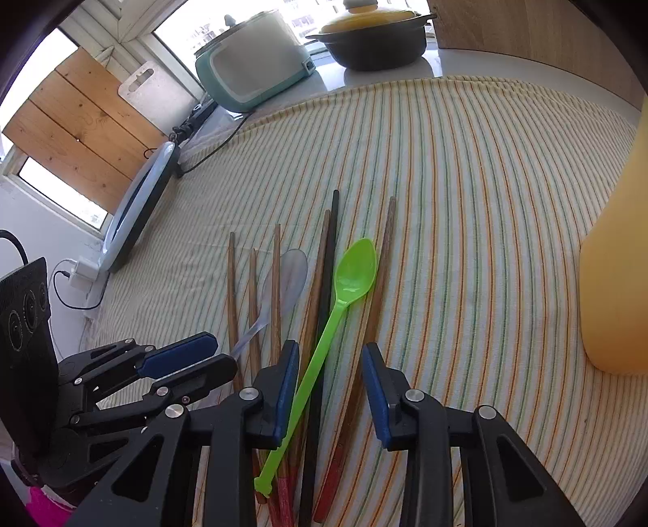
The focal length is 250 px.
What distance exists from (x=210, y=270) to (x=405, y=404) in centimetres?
19.6

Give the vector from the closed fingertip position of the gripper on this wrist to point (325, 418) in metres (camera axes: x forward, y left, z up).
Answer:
(0.001, 0.001, -0.043)

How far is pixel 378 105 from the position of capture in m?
0.21

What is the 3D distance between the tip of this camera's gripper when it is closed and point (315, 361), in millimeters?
10

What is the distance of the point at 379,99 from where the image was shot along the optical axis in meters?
0.21

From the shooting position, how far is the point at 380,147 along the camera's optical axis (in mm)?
186

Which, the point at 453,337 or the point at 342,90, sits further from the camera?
the point at 342,90

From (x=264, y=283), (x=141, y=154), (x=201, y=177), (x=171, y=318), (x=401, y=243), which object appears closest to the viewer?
(x=401, y=243)

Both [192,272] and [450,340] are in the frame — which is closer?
[450,340]

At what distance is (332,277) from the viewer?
0.523 feet

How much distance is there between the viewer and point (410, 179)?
16.4 cm

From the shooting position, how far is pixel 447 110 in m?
0.17

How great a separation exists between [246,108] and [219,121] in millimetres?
93

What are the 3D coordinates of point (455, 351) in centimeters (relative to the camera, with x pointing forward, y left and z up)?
(11.7, -6.9, -3.7)

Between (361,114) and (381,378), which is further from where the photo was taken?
(361,114)

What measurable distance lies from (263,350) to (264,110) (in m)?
0.34

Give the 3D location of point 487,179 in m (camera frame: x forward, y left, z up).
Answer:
(0.140, -0.116, 0.073)

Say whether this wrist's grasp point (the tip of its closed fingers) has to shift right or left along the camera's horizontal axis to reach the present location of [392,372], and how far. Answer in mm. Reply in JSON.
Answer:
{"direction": "right", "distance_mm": 26}

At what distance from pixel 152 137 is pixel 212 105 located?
0.17m

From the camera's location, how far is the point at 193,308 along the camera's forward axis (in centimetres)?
20.2

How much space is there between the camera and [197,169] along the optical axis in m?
0.30

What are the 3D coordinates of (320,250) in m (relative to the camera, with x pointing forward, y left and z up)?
(0.167, 0.004, 0.021)

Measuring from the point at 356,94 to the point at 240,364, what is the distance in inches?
11.92

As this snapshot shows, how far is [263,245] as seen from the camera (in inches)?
7.65

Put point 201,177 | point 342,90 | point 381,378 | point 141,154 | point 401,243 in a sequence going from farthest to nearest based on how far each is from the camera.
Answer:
point 141,154, point 201,177, point 342,90, point 401,243, point 381,378

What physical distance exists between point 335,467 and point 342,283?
112 millimetres

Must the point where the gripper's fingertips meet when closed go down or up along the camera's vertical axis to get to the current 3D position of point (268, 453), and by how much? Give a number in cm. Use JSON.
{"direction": "down", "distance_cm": 7.5}
